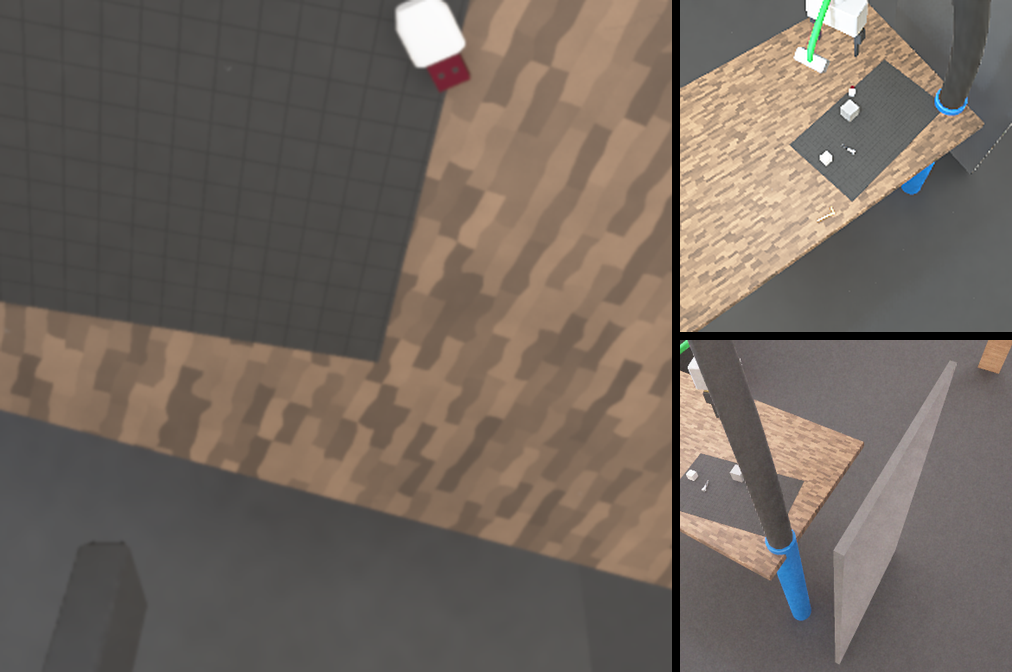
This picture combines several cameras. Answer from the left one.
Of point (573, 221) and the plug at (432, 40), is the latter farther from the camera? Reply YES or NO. NO
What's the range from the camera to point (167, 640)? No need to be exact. The camera is 69 cm from point (167, 640).
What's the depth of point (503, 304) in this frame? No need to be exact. The camera is 44 cm from point (503, 304).
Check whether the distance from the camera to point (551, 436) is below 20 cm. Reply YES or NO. NO
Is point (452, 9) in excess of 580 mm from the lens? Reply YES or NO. NO
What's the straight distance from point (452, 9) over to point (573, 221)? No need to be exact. Estimated: 10 cm.
